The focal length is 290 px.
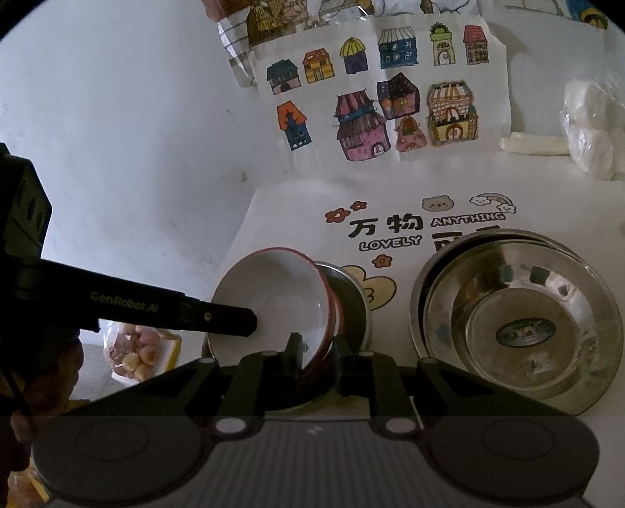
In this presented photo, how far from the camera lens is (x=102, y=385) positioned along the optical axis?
3.753 ft

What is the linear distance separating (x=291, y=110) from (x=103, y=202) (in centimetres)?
51.7

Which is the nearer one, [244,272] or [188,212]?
[244,272]

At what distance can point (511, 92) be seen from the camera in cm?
29.6

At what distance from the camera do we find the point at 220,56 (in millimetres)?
327

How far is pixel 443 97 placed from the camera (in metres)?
0.333

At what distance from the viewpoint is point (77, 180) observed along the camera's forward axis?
51.0 centimetres

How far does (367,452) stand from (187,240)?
646mm

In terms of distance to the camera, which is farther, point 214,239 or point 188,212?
point 214,239

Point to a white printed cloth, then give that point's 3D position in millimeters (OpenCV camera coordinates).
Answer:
(297, 219), at (-25, -68, 381)

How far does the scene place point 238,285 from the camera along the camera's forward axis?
17.8cm

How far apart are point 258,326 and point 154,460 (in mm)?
134

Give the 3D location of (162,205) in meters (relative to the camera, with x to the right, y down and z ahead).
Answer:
(-0.327, -0.139, 0.544)

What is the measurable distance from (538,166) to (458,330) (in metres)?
0.313

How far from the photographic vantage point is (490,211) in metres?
0.278

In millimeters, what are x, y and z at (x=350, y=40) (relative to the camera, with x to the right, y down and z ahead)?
(46, -310, 297)

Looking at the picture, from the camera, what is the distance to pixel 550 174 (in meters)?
0.287

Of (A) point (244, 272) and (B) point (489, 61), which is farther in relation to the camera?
(B) point (489, 61)
